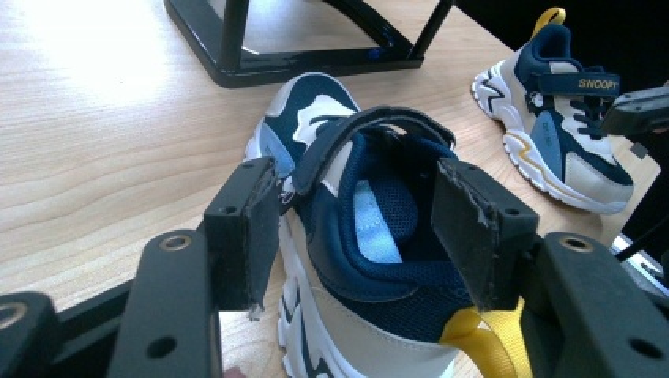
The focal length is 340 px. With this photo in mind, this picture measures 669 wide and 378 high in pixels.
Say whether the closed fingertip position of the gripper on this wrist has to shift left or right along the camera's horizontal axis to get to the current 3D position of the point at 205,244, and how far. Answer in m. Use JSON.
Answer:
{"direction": "left", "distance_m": 0.032}

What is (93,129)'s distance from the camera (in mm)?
211

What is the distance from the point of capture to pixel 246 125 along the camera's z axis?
0.852ft

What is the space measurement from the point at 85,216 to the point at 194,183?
58 millimetres

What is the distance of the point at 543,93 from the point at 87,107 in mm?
392

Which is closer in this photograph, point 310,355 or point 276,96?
point 310,355

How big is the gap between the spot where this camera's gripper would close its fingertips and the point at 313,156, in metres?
0.046

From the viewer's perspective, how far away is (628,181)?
31.4cm

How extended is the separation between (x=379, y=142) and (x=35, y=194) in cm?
17.9

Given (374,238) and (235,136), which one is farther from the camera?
(235,136)

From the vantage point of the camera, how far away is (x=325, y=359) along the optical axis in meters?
0.141

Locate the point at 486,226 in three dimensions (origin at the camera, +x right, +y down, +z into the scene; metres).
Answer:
(0.036, 0.009, 0.080)

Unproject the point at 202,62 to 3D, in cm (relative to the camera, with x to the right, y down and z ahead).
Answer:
(-10.9, -10.6, 28.4)

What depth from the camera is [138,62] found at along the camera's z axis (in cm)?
26.1

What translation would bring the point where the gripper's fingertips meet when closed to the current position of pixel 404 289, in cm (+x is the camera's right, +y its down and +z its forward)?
(1.8, 3.7, 0.5)

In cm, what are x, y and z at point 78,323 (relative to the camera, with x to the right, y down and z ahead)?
(-4.8, 2.5, 6.3)

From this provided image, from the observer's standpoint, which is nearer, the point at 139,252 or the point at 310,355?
the point at 310,355

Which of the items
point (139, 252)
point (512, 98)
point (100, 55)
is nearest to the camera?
point (139, 252)

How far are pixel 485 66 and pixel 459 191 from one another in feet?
1.626

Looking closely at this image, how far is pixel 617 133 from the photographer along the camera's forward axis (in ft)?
0.746

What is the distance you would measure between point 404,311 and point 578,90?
321mm

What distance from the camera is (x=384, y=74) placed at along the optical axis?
384mm

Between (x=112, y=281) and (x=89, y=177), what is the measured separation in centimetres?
6.6

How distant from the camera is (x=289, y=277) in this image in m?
0.175

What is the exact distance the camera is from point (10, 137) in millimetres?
190

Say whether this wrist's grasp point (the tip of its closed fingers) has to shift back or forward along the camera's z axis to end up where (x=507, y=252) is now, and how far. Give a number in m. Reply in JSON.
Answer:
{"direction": "back", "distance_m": 0.030}

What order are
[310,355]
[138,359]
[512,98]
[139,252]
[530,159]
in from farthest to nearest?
[512,98]
[530,159]
[139,252]
[310,355]
[138,359]
